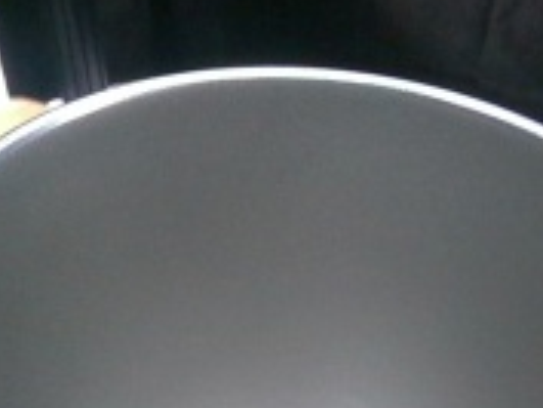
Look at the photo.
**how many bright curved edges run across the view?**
One

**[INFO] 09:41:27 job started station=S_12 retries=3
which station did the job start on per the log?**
The job started on station S_12.

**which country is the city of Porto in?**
Portugal

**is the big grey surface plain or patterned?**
Plain

**farther from camera: the spot at 225,47 or the spot located at 332,345?**
the spot at 225,47

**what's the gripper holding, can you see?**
Can't tell, no gripper in view

